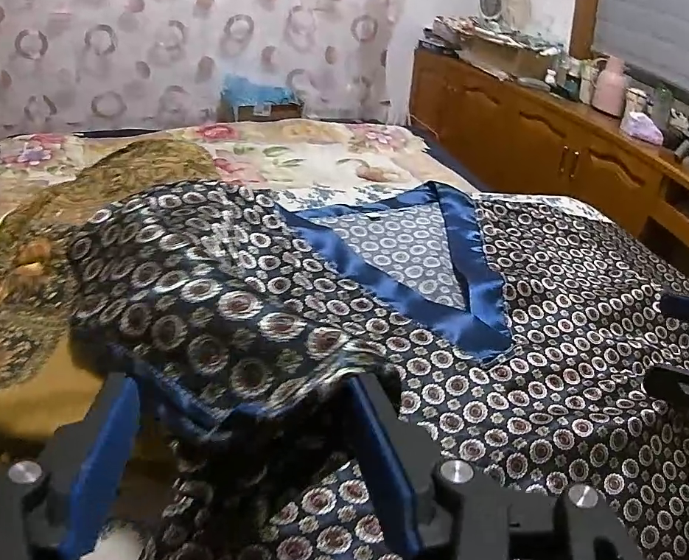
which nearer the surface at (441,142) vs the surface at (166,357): the surface at (166,357)
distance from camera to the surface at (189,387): 15 cm
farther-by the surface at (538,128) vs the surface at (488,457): 138 cm
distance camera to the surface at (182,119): 191 cm
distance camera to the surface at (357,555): 19 cm
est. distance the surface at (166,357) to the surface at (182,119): 203 cm
